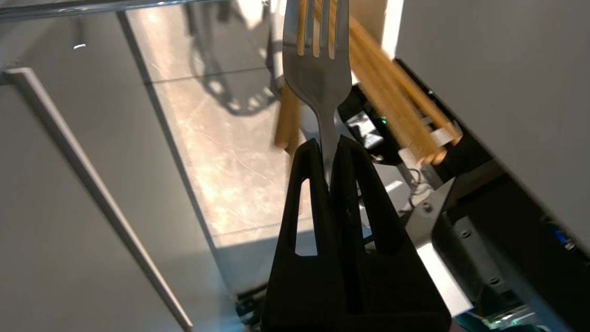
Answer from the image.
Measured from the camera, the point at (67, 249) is 0.382 m away.
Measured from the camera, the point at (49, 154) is 0.379 m away.
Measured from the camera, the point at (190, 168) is 1.063 m away.
